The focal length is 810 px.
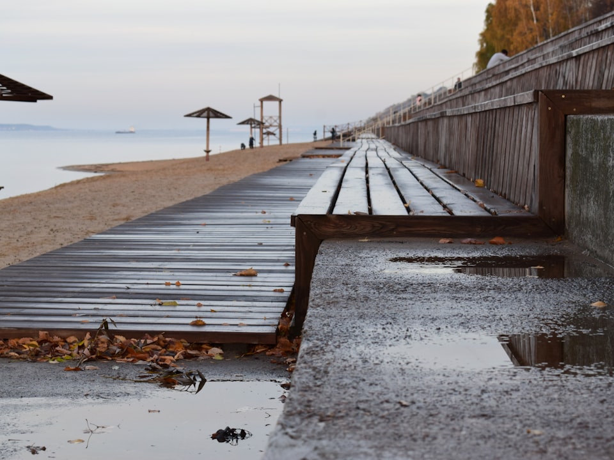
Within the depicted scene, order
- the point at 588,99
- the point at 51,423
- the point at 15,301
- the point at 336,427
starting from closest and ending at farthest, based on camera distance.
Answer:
the point at 336,427 < the point at 51,423 < the point at 588,99 < the point at 15,301

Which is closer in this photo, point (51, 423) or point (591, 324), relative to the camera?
point (591, 324)

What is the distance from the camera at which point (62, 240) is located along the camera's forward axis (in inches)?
423

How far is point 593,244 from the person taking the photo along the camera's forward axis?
4037 millimetres

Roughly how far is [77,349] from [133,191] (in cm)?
1559

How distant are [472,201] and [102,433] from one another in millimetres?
2945

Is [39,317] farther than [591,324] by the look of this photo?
Yes

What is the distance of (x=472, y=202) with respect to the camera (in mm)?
5295

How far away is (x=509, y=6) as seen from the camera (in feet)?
135

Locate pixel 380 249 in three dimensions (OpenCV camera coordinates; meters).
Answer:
(0.40, 0.11, 4.34)

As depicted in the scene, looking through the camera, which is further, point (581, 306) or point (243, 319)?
point (243, 319)

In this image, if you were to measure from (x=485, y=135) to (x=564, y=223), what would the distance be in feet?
7.62

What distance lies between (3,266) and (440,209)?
5.44 meters

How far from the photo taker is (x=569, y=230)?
14.7 ft

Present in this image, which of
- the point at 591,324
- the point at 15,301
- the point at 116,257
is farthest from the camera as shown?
the point at 116,257

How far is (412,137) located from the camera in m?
18.8

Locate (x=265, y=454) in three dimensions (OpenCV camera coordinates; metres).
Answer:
(-0.09, 0.47, 1.69)

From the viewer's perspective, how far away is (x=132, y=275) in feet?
20.9

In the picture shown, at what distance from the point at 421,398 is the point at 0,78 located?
14.5 metres

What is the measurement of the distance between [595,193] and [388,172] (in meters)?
5.07

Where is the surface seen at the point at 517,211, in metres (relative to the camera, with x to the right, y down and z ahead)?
(1.27, -0.11, 4.85)

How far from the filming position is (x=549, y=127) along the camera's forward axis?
458cm

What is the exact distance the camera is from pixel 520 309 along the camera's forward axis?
3039 mm
